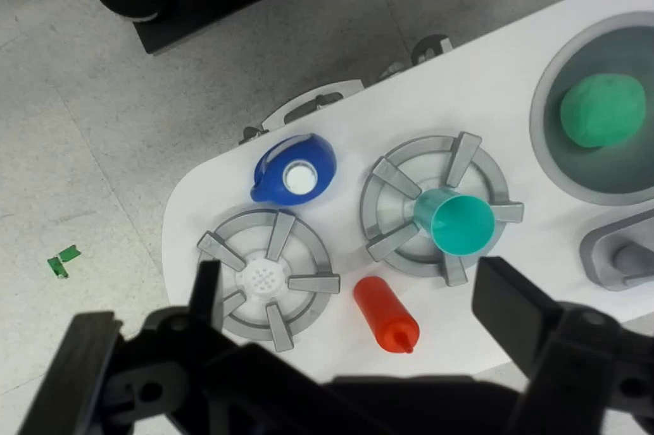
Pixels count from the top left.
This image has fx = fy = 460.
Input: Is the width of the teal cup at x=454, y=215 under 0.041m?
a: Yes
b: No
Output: b
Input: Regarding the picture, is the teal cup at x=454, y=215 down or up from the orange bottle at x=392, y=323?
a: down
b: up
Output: b
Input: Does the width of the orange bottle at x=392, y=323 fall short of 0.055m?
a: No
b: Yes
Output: b
